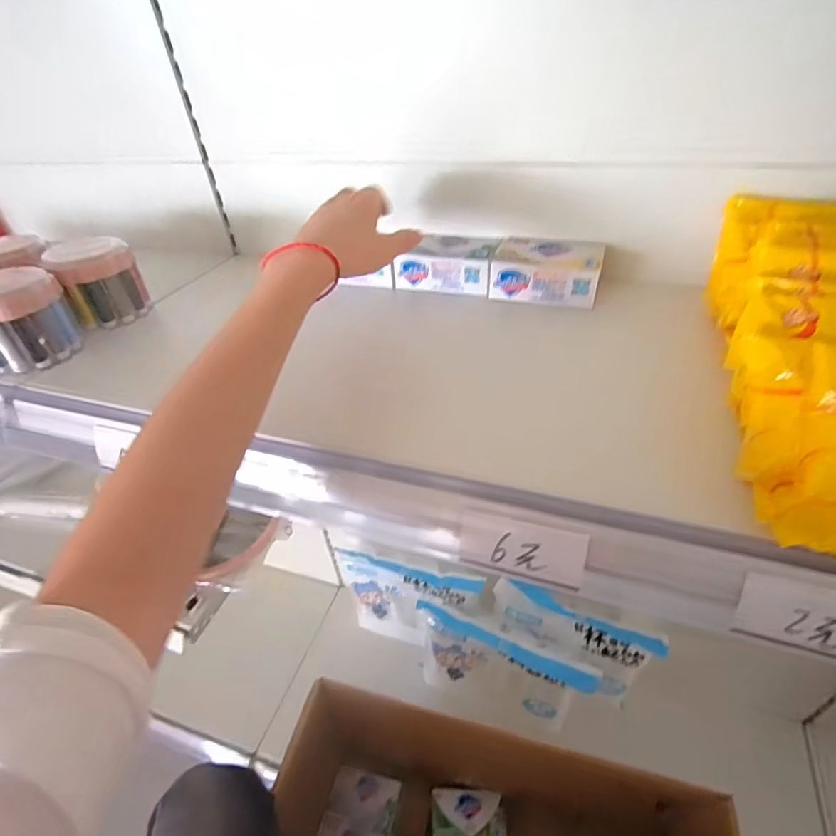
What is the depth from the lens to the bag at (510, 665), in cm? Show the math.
Edges: (417, 613), (599, 691)
True size across the view ≈ 32.9 cm
Size in the image = √((599 - 417)² + (691 - 613)²) = 198 px
Focal length ≈ 490 px
Distance = focal length × true size / size in the image = 490 × 32.9 / 198 = 81.4 cm
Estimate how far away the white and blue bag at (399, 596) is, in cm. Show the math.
Edges: (332, 551), (485, 584)
True size across the view ≈ 29.7 cm
Size in the image = √((485 - 332)² + (584 - 551)²) = 157 px
Distance = focal length × true size / size in the image = 490 × 29.7 / 157 = 92.7 cm
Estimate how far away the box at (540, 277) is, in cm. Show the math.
Edges: (490, 266), (600, 276)
True size across the view ≈ 10.5 cm
Size in the image = √((600 - 490)² + (276 - 266)²) = 110 px
Distance = focal length × true size / size in the image = 490 × 10.5 / 110 = 46.8 cm
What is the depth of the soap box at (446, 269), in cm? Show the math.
Edges: (394, 262), (489, 269)
True size across the view ≈ 9.7 cm
Size in the image = √((489 - 394)² + (269 - 262)²) = 95 px
Distance = focal length × true size / size in the image = 490 × 9.7 / 95 = 50.0 cm
